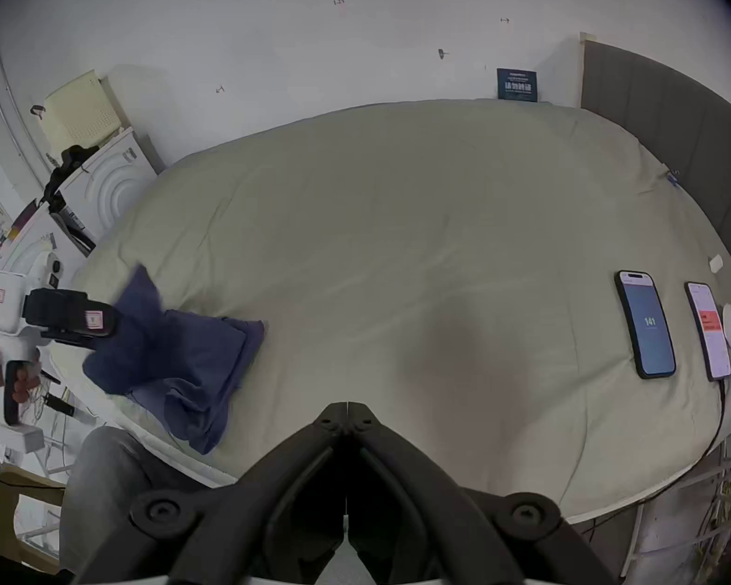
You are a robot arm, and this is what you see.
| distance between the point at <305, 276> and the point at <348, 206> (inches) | 6.2 |
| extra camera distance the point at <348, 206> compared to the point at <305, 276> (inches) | 3.2 |
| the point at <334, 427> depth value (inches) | 3.4 |
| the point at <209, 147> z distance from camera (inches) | 44.1 |
